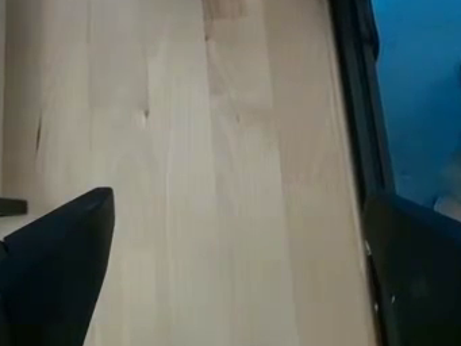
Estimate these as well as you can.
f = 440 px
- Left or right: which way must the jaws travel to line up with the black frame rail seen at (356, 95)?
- Right, judging by the image.
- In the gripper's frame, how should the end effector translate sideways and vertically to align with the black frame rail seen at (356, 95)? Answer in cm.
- The in-plane displacement from the gripper axis to the black frame rail seen at (356, 95) amounts to 10.4 cm right and 2.3 cm down.
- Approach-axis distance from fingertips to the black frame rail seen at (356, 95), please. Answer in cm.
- The black frame rail seen at (356, 95) is 21.5 cm ahead.
